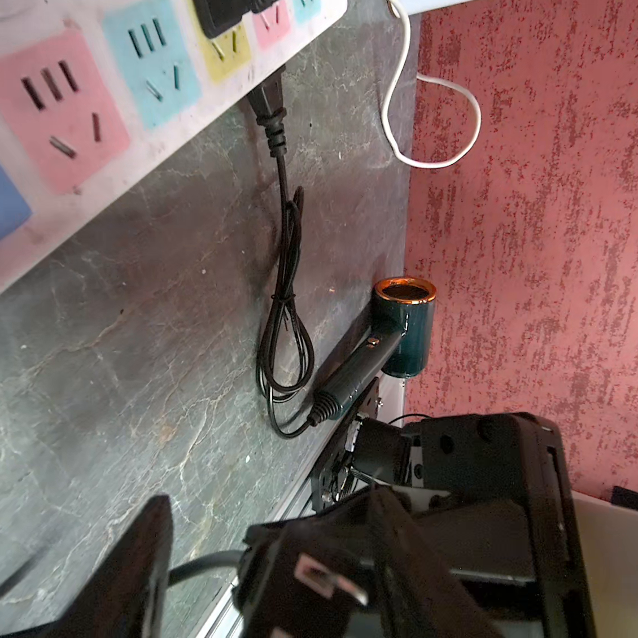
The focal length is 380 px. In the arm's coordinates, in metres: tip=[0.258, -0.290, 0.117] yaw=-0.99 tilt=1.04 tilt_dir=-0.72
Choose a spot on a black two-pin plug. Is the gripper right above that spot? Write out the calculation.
Black two-pin plug: at (267, 101)
Spot straight below the gripper: (271, 512)
Error right in the picture ≈ 0.124 m
Error up in the picture ≈ 0.120 m
Picture right, in the arm's axes = (cos(yaw), sin(yaw)) = (cos(-0.99), sin(-0.99)) = (0.549, -0.836)
Picture up, in the arm's axes = (-sin(yaw), cos(yaw)) = (0.836, 0.549)
Move = error right * picture right + error up * picture up = 0.124 * (0.549, -0.836) + 0.120 * (0.836, 0.549) = (0.168, -0.038) m
New position = tip + move = (0.258, -0.290) + (0.168, -0.038) = (0.426, -0.328) m
Distance to move = sqrt(0.168^2 + (-0.038)^2) = 0.172 m
Lined up (within 0.02 m)? 0.172 >= 0.02, so no
